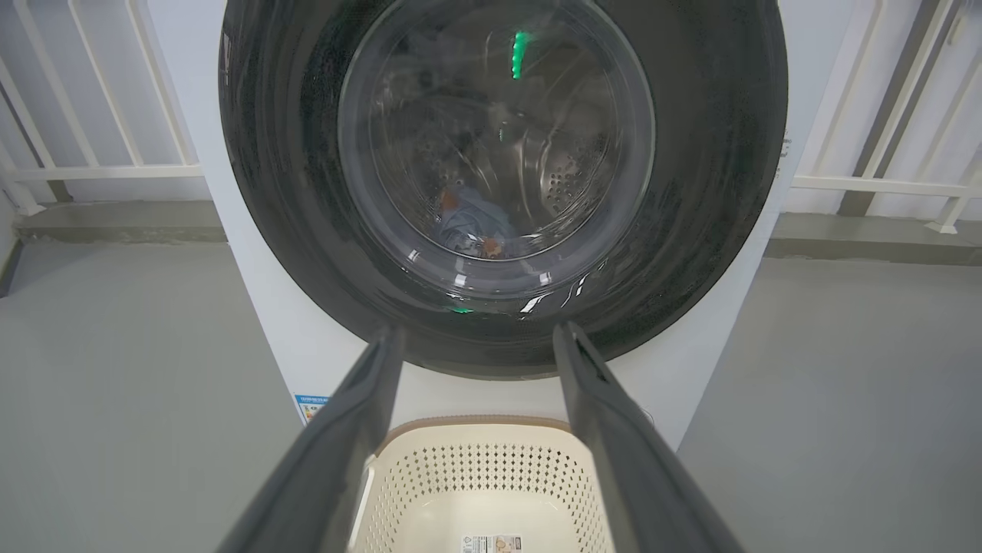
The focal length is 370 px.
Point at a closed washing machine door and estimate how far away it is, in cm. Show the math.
Location: (690, 193)
Edge pixels: (239, 190), (769, 190)
Size in the image = 769 − 239 = 530 px
Real size ≈ 45.7 cm
Distance = focal length × real size ÷ size in the image = 370 × 45.7 ÷ 530 = 31.9 cm
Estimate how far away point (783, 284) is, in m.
1.016
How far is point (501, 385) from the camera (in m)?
0.493
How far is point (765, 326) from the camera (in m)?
0.854
